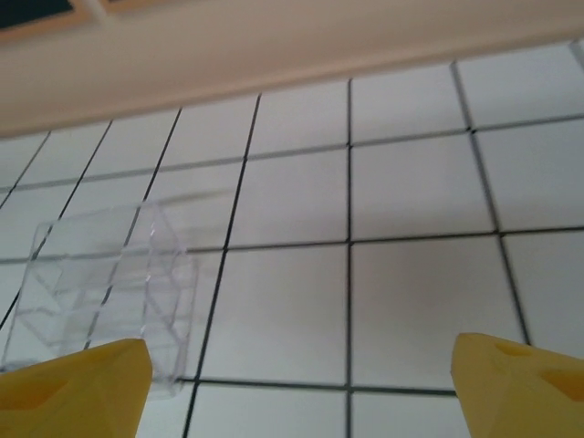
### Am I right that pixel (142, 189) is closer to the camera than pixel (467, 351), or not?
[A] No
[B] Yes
[A]

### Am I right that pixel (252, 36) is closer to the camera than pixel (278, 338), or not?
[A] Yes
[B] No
[B]

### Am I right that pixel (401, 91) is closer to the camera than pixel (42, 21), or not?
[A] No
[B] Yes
[B]

